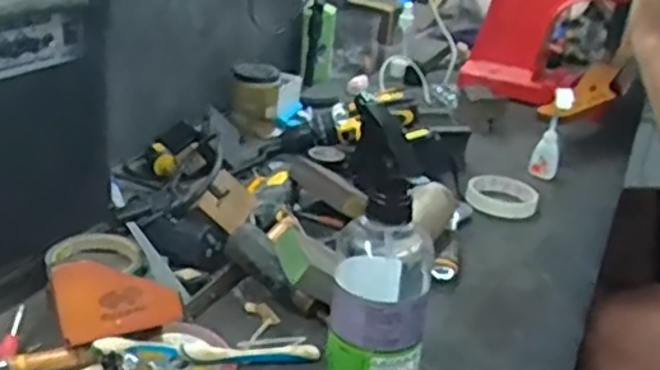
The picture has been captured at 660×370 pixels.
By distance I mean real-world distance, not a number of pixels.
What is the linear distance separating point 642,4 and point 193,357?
95.4cm

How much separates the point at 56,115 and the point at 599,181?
73.6 centimetres

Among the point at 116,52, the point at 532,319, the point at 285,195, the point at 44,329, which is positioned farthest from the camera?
the point at 116,52

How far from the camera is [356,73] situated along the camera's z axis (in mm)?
1452

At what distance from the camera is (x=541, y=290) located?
2.570 feet

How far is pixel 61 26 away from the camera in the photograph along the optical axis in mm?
666

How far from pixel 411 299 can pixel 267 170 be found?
525 mm

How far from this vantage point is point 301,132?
1059mm

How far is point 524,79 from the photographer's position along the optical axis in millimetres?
1382

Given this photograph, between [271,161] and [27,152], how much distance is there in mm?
396

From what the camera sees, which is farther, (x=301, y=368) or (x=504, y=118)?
(x=504, y=118)

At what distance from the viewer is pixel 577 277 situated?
819 mm

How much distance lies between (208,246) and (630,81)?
868mm

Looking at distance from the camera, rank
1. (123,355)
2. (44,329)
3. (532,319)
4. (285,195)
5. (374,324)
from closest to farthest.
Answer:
(374,324)
(123,355)
(44,329)
(532,319)
(285,195)

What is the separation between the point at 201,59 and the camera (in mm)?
1091

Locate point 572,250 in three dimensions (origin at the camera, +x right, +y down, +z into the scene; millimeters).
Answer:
(274, 75, 880)

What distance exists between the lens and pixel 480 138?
123.4cm

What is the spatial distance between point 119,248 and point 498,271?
15.56 inches

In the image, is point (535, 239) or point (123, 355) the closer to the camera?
point (123, 355)

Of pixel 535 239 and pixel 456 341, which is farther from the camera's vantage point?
pixel 535 239

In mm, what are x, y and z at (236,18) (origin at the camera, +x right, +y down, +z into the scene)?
(-137, -244, 1109)

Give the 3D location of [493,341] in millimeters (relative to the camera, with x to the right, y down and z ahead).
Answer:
(140, 135, 660)

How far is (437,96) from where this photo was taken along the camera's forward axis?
4.487 ft
